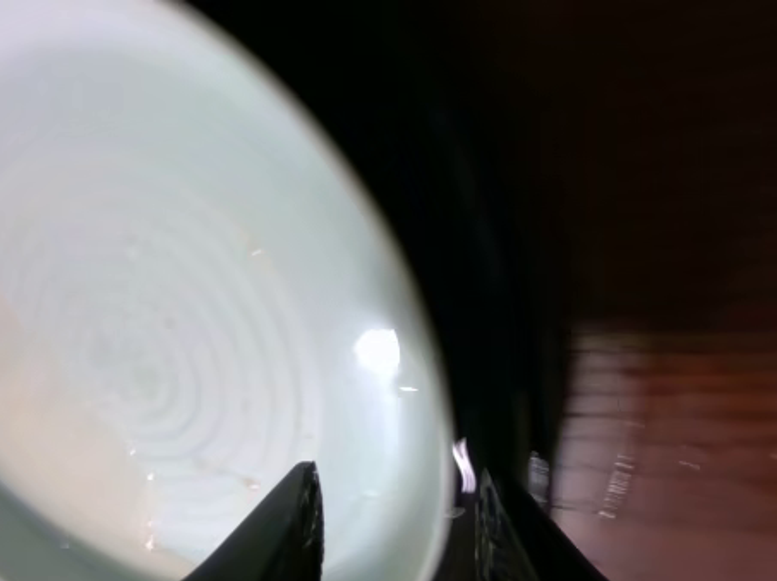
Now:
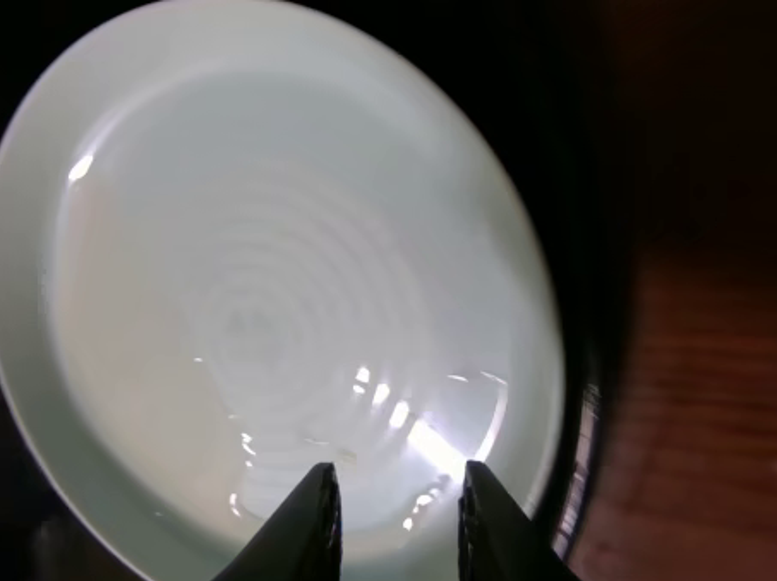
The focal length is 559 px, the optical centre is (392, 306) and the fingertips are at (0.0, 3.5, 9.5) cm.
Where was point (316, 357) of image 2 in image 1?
[198, 381]
